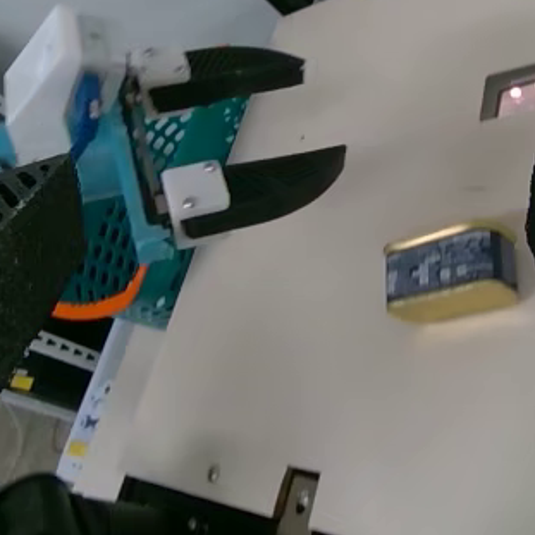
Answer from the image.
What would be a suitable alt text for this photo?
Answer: A robot gripper with black fingers above a pale tabletop holding a small metal tin, with a teal basket nearby.
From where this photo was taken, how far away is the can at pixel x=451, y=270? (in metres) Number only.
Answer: 0.478
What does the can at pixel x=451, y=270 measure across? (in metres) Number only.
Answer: 0.068
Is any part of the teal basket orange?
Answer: Yes, an edge of it.
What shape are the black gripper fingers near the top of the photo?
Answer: They are long and flat, with a curved edge tapering towards the tip.
